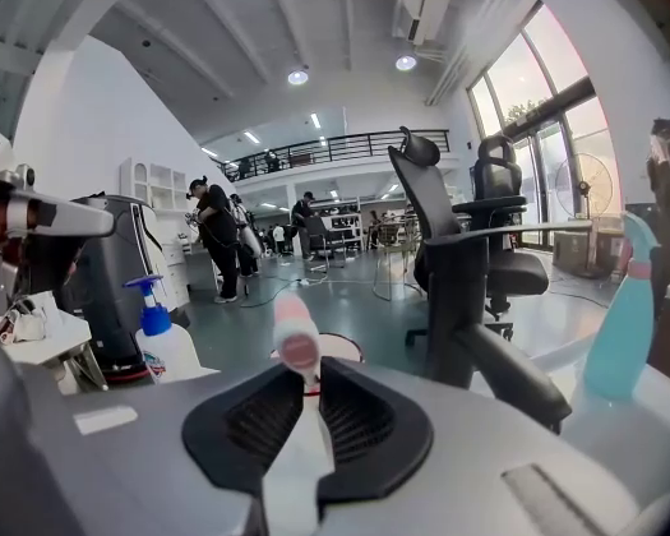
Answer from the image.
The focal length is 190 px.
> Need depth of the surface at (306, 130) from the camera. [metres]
5.325 m
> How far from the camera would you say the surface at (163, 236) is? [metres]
2.023 m
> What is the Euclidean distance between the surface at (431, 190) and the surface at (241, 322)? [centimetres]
163.7 cm
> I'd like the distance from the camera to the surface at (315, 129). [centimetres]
534.1 cm
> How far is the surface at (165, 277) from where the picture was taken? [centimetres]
106.7 cm
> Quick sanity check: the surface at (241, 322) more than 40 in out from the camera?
Yep
